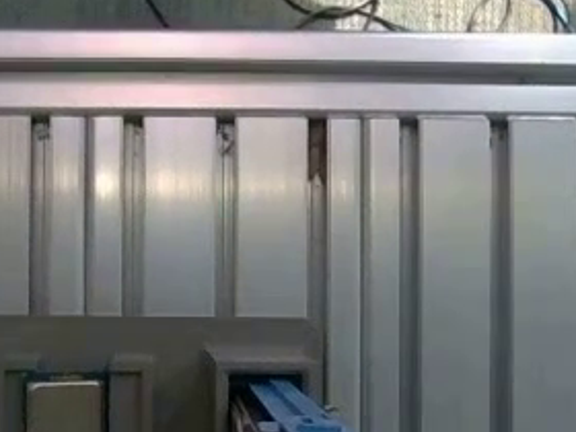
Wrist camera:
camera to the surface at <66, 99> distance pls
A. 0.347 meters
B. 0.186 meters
A
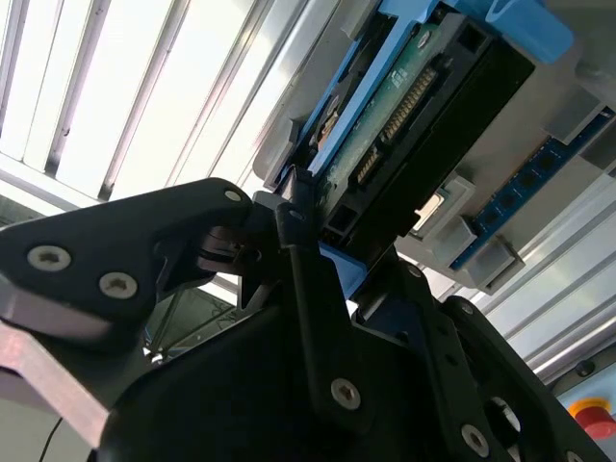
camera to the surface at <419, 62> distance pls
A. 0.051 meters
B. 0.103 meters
B
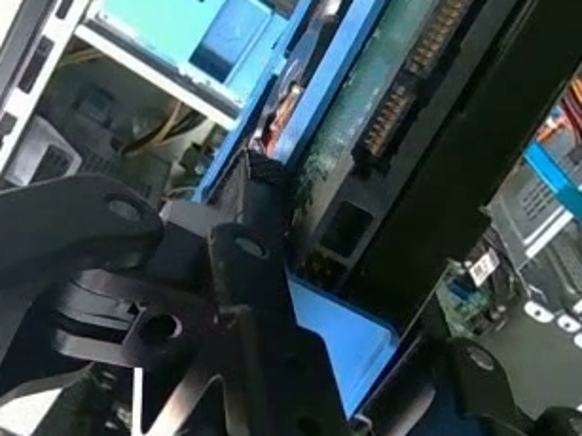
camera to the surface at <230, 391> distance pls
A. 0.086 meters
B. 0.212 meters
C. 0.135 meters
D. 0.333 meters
A
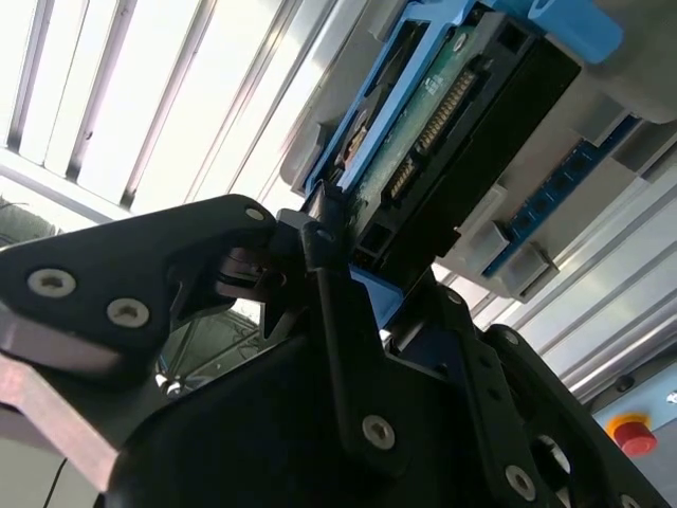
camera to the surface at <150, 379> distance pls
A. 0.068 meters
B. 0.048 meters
A
